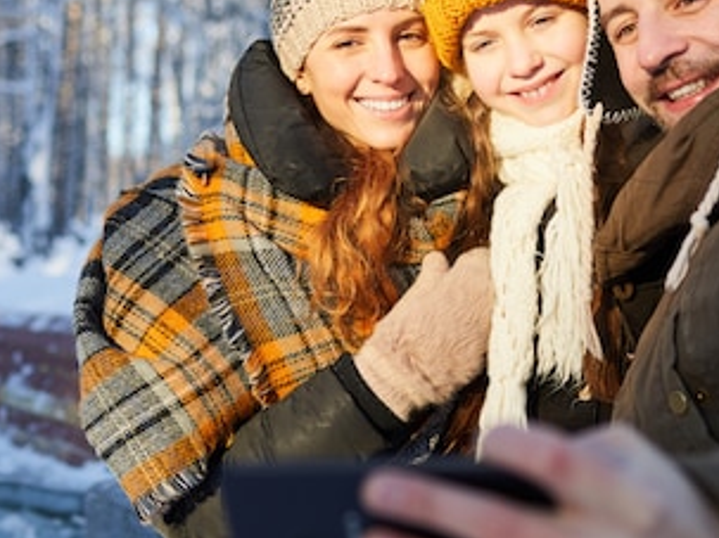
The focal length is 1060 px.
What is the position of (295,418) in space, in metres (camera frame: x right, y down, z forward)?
(-0.12, 0.29, 2.14)

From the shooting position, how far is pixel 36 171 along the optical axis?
18.2 m

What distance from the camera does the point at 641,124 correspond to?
2.22 m

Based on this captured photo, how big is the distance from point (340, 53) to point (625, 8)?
0.80 metres

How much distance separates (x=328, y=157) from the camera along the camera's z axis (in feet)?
8.04

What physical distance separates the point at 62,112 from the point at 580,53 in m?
27.5

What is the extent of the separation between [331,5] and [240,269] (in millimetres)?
664

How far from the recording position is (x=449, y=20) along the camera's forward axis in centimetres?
239

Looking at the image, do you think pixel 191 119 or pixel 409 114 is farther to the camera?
pixel 191 119

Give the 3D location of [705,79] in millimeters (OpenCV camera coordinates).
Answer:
(623, -341, 1848)

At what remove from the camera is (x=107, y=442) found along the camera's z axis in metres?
2.31

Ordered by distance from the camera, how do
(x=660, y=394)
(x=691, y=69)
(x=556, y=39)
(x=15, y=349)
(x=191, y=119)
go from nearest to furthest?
1. (x=660, y=394)
2. (x=691, y=69)
3. (x=556, y=39)
4. (x=15, y=349)
5. (x=191, y=119)

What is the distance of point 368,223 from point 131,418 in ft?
2.12

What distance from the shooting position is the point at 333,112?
258cm

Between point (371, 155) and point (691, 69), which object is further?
point (371, 155)

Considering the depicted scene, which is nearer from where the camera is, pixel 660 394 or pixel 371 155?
pixel 660 394

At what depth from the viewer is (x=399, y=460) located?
88.5 inches

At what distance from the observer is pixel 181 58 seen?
29.7 m

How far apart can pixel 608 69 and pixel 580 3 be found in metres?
0.23

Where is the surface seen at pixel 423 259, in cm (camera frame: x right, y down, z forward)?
(15, -2, 242)

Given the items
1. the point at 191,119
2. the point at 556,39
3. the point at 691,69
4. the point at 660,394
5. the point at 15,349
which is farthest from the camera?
the point at 191,119

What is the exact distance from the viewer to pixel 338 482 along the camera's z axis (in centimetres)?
87

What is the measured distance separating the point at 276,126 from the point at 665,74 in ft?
3.05
